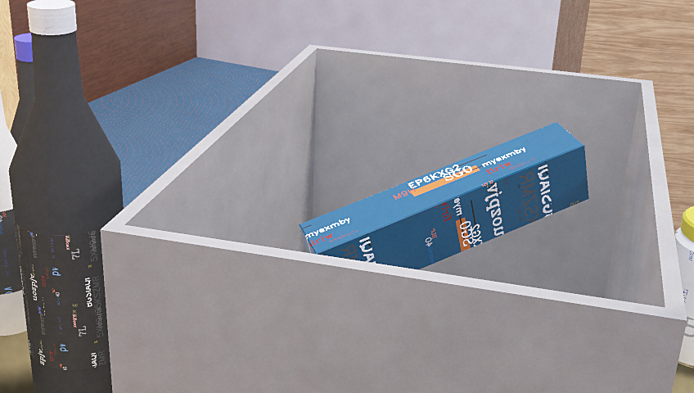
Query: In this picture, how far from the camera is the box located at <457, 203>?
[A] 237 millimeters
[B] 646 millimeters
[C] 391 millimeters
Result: [B] 646 millimeters
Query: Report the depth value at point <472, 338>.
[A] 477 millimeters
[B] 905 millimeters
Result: [A] 477 millimeters
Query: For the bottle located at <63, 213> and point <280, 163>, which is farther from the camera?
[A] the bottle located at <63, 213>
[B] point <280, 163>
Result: [B] point <280, 163>
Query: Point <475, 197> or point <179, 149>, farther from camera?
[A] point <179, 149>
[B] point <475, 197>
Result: [A] point <179, 149>
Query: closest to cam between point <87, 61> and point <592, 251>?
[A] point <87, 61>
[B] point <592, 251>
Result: [B] point <592, 251>
